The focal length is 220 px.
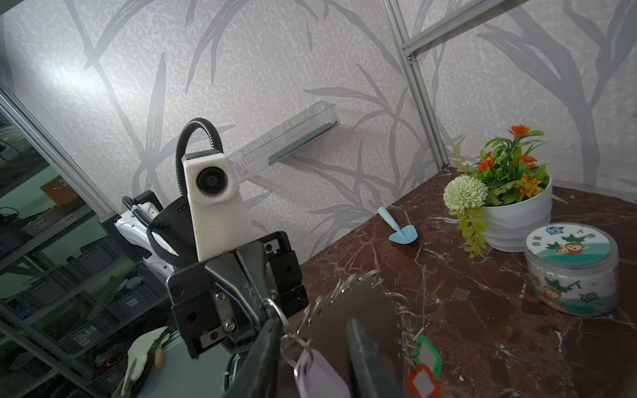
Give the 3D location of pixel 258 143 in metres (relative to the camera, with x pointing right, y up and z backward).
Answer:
(-0.159, 0.163, -0.686)

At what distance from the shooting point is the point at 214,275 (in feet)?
0.501

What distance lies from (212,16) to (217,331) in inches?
29.44

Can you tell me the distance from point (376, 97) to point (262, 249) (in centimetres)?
73.1

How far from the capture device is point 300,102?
0.715 metres

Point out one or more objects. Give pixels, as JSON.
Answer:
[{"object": "keyring", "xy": [317, 375]}]

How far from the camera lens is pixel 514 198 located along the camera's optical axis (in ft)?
1.210

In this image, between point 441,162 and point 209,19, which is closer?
point 209,19

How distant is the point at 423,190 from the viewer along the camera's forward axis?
2.428 feet

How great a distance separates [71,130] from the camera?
621 mm

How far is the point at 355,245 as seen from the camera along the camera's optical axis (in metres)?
0.697

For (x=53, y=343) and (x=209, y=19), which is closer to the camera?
(x=209, y=19)

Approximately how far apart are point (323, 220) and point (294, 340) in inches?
28.54

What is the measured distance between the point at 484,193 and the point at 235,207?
400 mm

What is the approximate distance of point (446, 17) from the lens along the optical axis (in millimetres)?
542

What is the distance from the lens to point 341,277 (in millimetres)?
613

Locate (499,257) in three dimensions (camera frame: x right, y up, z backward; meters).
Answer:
(0.362, -0.102, -0.428)

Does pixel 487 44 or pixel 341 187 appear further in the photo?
pixel 341 187
